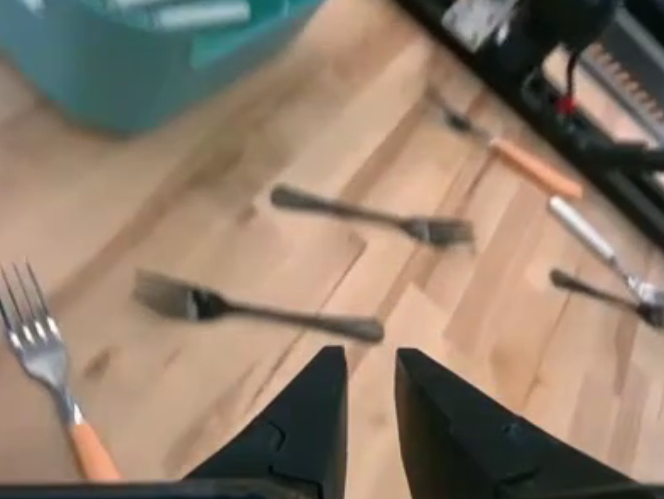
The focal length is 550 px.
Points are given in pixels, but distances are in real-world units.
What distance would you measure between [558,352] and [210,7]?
0.409 metres

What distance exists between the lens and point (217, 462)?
0.061m

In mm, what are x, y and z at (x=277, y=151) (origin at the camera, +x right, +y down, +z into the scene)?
(-42, -76, 428)

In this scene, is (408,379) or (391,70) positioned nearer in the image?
(408,379)

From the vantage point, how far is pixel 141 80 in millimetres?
311

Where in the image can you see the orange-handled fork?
(48,362)

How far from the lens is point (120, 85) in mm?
312

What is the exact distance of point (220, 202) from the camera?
0.384 meters

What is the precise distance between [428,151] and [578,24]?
0.580 feet

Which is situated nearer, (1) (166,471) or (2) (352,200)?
(1) (166,471)

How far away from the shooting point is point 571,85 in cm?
61.1

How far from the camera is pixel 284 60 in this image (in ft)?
1.566

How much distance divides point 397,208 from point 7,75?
0.972ft

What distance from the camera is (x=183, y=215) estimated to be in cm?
36.6

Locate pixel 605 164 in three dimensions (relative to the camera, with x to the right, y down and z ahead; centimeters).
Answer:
(29.5, -9.1, 59.7)

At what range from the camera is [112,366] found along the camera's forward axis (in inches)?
11.94

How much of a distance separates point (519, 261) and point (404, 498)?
24.8 cm

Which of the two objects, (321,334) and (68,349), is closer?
(68,349)
